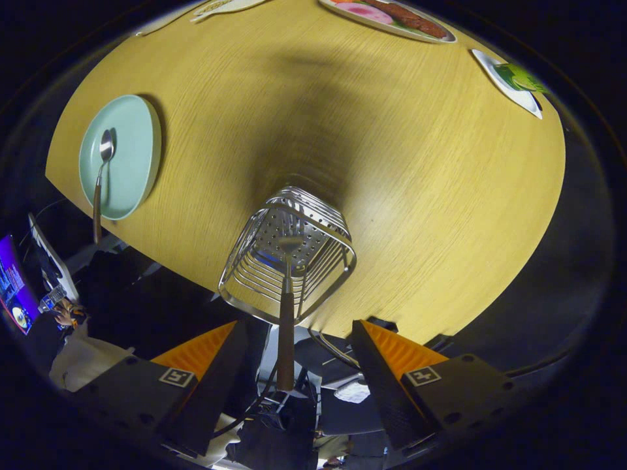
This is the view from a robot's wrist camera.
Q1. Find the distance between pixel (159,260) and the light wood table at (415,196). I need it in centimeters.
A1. Approximately 35.3 cm.

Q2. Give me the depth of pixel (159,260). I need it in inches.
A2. It's 10.2 in away.

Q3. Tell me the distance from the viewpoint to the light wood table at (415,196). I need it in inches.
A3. It's roughly 8.2 in from the lens.

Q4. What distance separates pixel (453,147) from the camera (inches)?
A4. Close to 7.1 in.

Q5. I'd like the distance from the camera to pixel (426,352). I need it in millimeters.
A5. About 89 mm from the camera.

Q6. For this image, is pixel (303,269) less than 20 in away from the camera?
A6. yep

